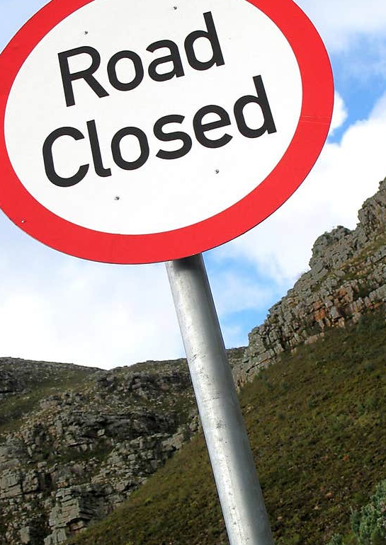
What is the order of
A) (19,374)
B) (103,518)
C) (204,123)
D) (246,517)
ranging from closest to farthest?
1. (246,517)
2. (204,123)
3. (103,518)
4. (19,374)

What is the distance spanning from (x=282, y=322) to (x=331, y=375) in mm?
12986

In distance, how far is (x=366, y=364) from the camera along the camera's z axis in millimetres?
31179

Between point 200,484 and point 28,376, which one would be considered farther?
point 28,376

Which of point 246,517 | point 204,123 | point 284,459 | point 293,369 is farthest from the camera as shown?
point 293,369

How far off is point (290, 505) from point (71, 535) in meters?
14.7

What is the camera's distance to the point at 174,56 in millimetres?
2220

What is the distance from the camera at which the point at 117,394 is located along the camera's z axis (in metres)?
50.8

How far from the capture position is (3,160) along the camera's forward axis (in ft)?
7.35

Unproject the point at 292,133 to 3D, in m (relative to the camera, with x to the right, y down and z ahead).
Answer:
(0.34, -0.47, 2.04)

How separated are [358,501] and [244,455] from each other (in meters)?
16.8

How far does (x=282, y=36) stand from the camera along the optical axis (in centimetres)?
226

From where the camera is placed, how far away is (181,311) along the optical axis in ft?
6.16

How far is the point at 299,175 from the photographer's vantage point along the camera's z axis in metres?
1.99

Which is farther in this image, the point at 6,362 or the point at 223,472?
the point at 6,362

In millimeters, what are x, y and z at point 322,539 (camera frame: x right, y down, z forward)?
(3626, 7493, 15927)

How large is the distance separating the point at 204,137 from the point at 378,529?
6.98 meters

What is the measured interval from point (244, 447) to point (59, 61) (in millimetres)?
1600

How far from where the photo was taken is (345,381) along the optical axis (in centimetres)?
3072

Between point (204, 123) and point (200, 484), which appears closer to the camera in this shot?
point (204, 123)

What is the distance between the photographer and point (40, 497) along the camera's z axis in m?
35.1

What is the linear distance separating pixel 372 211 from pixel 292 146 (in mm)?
54945

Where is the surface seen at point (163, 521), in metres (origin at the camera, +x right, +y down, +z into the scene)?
(-1.18, 10.09, 23.47)
